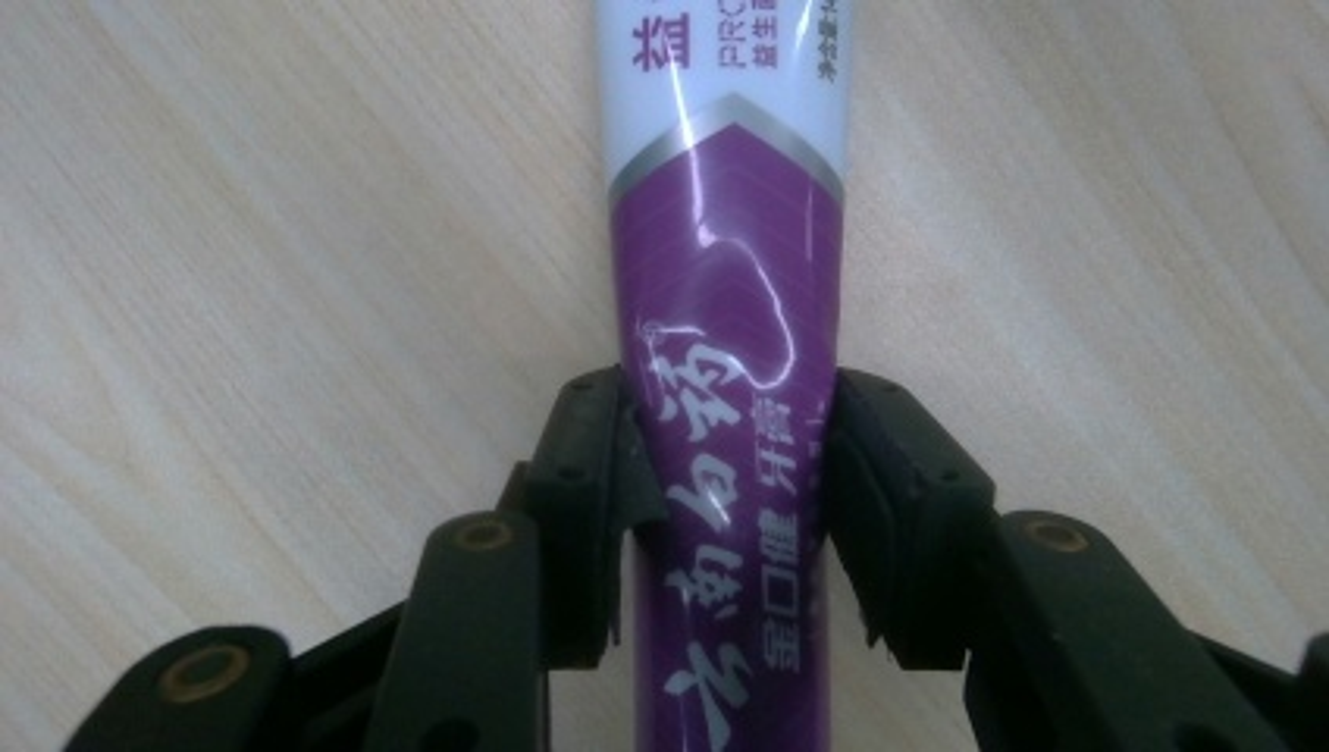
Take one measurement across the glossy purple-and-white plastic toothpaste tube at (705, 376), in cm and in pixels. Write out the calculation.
Actual size ≈ 2.5 cm
Opposite edges: (628, 376), (832, 376)
Size in pixels = 832 − 628 = 204 px
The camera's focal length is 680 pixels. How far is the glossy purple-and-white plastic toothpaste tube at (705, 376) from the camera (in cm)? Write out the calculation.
Depth = focal length × actual size ÷ size in pixels = 680 × 2.5 ÷ 204 = 8.3 cm
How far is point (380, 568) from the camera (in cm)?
12.3
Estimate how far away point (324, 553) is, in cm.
12.3
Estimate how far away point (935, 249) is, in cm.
11.7
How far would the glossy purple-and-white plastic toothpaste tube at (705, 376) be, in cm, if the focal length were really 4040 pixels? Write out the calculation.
Depth = focal length × actual size ÷ size in pixels = 4040 × 2.5 ÷ 204 = 49.5 cm
